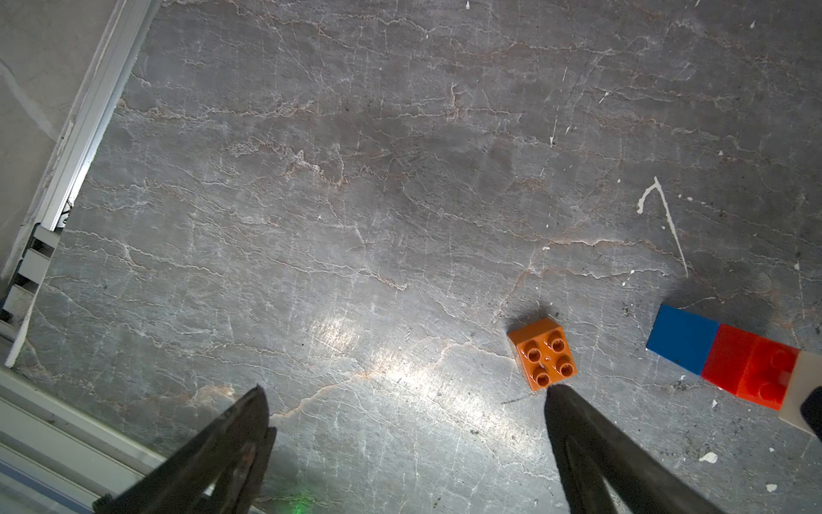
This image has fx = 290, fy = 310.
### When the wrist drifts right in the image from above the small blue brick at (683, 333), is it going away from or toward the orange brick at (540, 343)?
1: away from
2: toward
1: away from

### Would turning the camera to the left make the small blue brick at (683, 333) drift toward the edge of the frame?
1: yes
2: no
1: yes

